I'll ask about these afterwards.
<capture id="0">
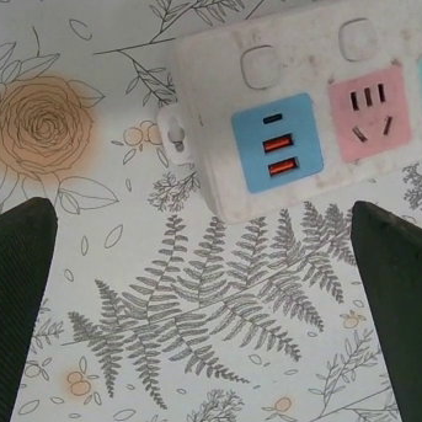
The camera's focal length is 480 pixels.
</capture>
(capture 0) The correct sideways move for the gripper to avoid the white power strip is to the left.
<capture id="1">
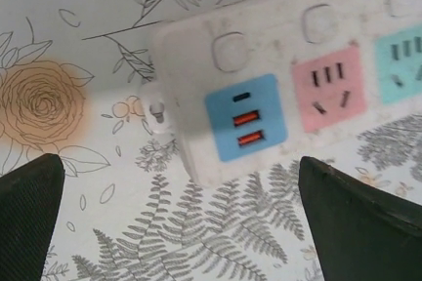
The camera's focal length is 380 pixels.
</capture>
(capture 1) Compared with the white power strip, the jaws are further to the left in the image.
